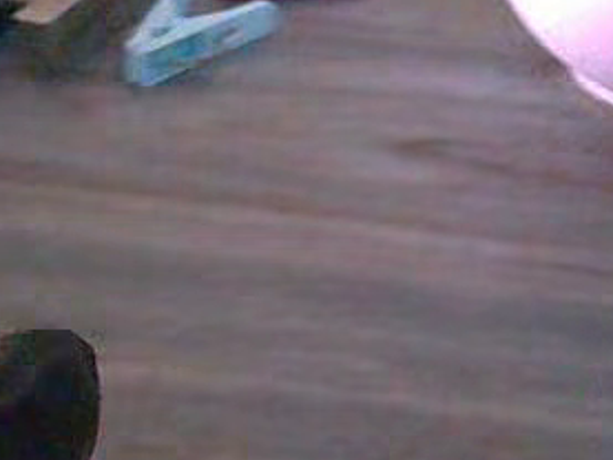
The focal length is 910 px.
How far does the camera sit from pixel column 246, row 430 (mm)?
Approximately 153 millimetres.
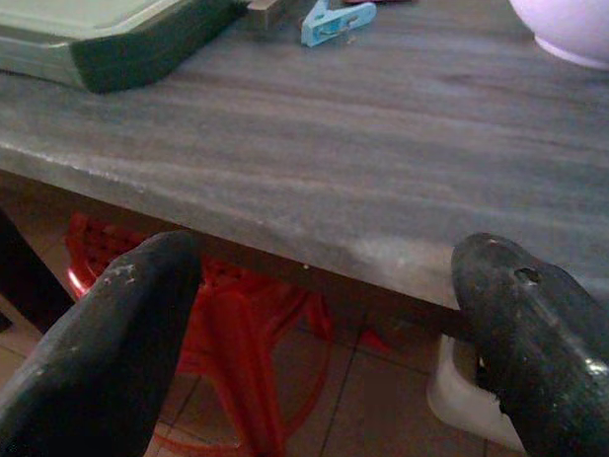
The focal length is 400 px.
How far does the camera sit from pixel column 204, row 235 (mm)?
Approximately 147 millimetres.
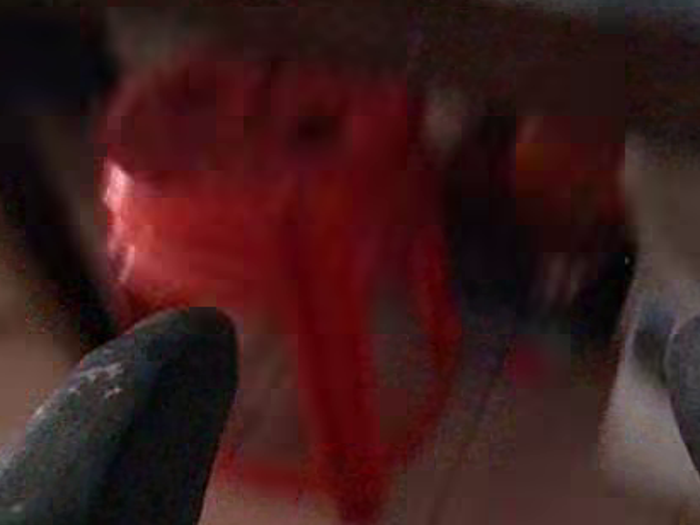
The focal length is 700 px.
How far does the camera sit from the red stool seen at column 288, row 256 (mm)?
Approximately 549 millimetres.
